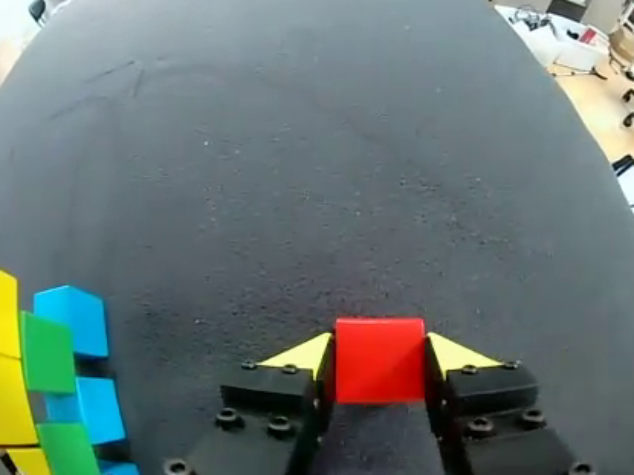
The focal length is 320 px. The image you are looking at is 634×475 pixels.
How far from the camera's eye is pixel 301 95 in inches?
7.40

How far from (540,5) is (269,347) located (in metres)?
2.098

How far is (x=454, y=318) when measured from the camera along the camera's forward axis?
0.132 m

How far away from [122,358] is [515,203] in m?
0.223

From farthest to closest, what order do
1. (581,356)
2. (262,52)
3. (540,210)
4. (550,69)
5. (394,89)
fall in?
(550,69) → (262,52) → (394,89) → (540,210) → (581,356)

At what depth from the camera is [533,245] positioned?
0.467 feet

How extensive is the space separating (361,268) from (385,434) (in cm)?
7.6

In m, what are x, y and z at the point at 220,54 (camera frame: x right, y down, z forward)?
(-0.080, -0.137, 0.211)

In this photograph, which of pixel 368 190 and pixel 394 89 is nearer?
pixel 368 190

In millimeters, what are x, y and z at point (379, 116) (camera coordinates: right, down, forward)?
(36, -72, 179)

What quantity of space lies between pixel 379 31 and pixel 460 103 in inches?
3.79

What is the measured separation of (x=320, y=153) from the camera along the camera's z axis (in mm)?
170

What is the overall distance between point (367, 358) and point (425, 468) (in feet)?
0.214

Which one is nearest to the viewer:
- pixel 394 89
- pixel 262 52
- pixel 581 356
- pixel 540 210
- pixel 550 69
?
pixel 581 356

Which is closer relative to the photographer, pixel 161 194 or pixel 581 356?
pixel 581 356

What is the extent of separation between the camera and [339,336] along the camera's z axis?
10.8 cm

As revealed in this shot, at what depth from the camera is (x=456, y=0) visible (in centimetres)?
24.3

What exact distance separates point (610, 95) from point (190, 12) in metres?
2.294

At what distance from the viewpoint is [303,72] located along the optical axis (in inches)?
7.75

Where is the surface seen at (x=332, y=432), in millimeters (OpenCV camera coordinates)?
(3, 82, 117)

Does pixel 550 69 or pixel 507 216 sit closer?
pixel 507 216

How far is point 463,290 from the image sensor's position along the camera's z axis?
0.137 metres

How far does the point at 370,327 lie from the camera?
0.108 m
